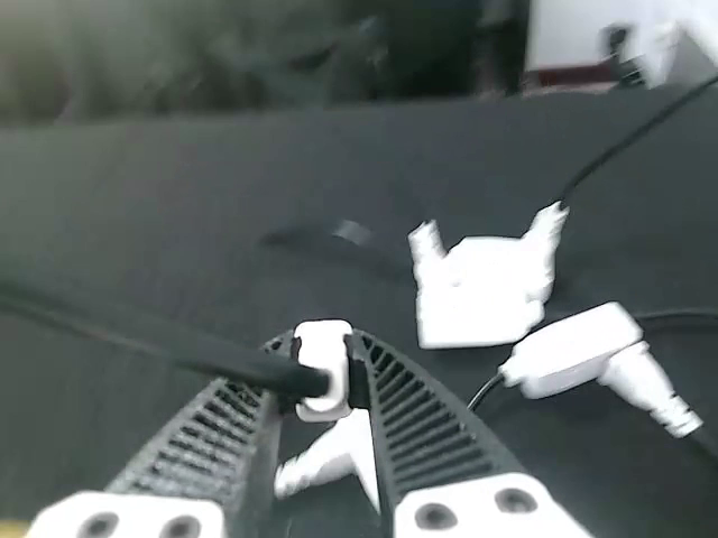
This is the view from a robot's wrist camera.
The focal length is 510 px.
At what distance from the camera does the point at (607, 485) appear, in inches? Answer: I'd say 8.0 in.
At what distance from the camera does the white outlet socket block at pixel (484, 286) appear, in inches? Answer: I'd say 10.4 in.
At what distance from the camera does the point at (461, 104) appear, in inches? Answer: I'd say 14.6 in.
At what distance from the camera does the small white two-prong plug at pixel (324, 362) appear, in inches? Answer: I'd say 4.7 in.
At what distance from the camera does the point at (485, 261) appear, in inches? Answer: I'd say 10.8 in.
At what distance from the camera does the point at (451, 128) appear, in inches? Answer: I'd say 14.0 in.
